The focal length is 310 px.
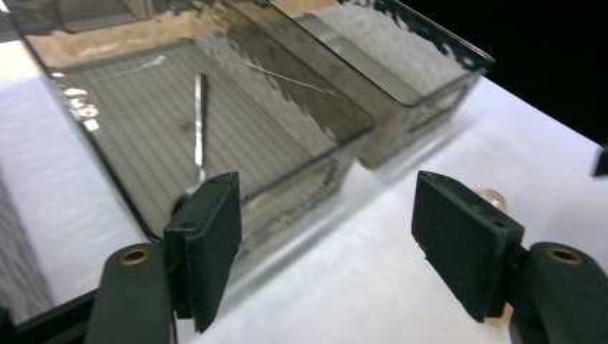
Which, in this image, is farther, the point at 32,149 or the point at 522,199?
the point at 522,199

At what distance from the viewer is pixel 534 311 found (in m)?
0.060

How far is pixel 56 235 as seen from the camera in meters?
0.198

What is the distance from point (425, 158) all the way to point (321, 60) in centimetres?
14.1

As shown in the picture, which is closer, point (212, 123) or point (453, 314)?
point (453, 314)

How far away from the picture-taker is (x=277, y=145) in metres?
0.280

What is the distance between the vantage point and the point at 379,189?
0.899 ft

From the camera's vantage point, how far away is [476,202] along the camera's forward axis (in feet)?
0.257

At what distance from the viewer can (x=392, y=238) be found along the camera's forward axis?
0.804ft

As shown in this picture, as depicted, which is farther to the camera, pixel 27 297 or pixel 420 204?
pixel 27 297

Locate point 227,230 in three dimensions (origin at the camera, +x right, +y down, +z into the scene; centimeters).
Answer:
(-2.1, 1.5, 8.4)

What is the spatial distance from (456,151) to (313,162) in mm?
216

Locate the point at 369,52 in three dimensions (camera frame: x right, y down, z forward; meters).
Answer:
(0.086, -0.159, 0.409)

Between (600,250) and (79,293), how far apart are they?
1.340 feet

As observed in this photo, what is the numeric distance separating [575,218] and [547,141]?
0.112 meters

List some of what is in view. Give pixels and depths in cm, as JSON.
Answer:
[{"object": "metal spoon", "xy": [198, 129], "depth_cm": 27.5}]

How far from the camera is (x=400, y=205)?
10.50 inches

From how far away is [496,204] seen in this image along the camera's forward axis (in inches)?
11.15
